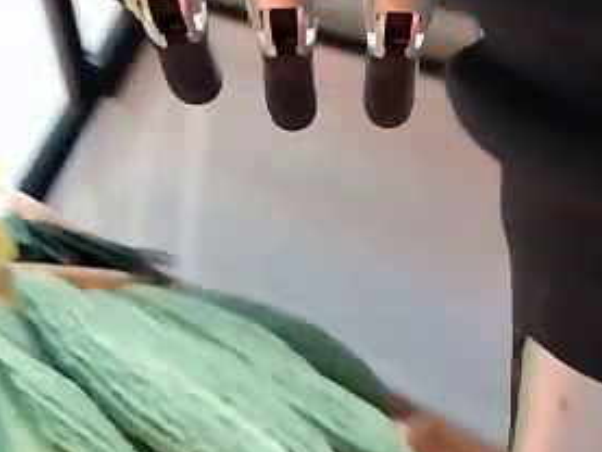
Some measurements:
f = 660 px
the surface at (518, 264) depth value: 79 millimetres
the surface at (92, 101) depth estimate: 1015 millimetres
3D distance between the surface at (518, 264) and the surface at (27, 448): 287 millimetres
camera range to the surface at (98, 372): 371 millimetres
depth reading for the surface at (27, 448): 304 millimetres
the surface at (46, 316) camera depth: 413 millimetres
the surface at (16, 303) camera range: 433 millimetres
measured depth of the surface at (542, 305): 77 millimetres
